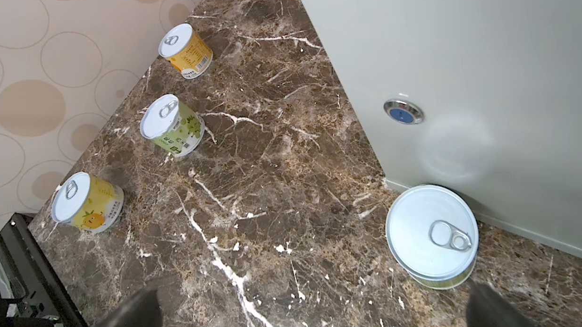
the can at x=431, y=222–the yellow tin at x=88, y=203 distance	48.4 centimetres.
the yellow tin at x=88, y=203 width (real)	10.1 centimetres.
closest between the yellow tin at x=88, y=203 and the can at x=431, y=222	The can.
